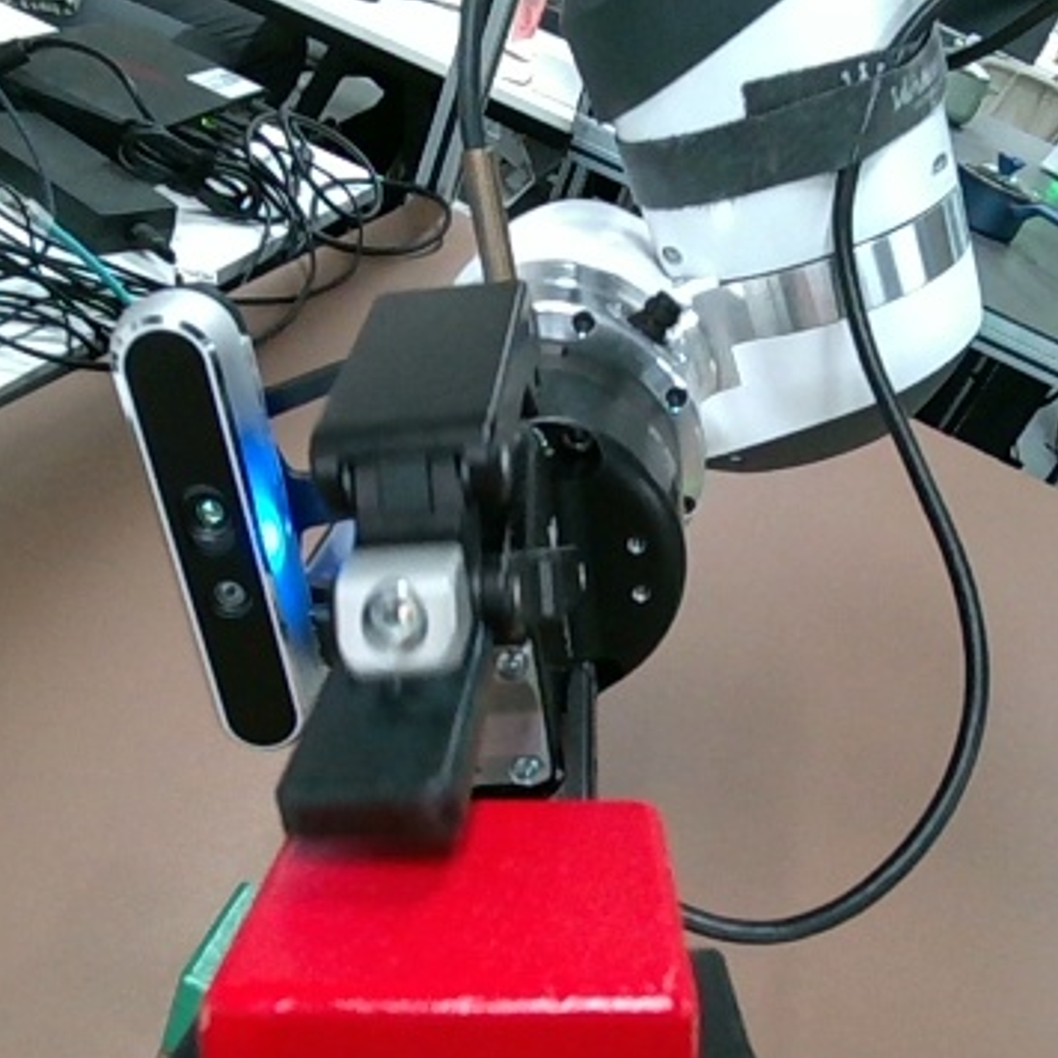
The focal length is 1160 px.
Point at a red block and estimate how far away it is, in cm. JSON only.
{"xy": [450, 1044], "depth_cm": 10.4}
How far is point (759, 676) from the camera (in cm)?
79.6
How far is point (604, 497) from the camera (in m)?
0.305
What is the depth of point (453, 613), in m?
0.145
